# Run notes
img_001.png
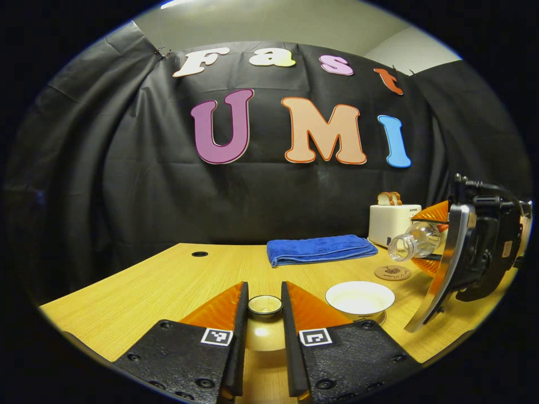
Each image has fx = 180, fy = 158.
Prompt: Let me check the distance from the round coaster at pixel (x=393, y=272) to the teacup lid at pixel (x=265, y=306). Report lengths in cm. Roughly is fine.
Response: ~34cm

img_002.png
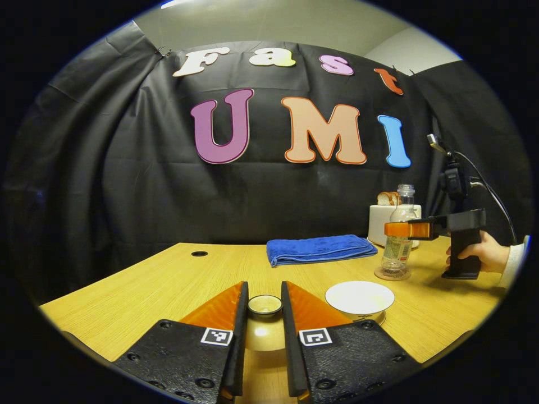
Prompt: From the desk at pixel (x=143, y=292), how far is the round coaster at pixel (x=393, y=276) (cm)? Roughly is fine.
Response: ~47cm

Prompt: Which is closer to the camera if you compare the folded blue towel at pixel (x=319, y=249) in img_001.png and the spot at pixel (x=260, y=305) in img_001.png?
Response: the spot at pixel (x=260, y=305) in img_001.png

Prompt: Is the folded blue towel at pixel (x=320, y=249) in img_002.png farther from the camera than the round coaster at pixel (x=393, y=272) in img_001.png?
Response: yes

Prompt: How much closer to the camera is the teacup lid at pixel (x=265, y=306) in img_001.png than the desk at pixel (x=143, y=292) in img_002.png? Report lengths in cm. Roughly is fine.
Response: 11cm

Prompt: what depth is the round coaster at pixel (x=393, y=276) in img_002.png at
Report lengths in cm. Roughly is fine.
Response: ~27cm

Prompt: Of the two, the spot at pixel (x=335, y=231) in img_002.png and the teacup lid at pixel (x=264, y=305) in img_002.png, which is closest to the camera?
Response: the teacup lid at pixel (x=264, y=305) in img_002.png

